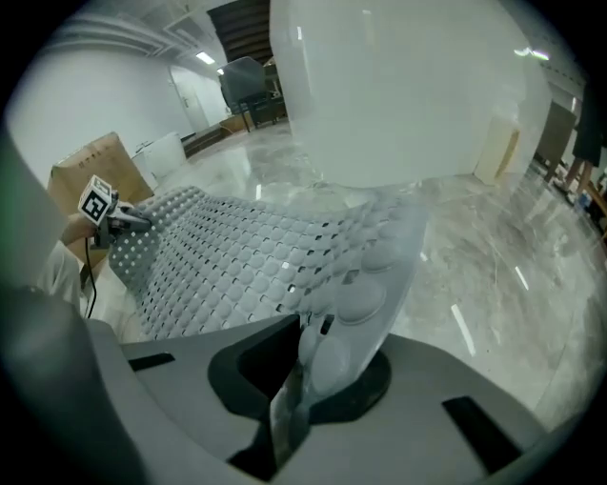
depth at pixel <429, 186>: 25.3 cm
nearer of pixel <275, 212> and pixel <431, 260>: pixel <431, 260>
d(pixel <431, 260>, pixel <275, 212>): 26.9 cm
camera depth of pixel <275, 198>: 31.5 cm
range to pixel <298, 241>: 18.9 cm
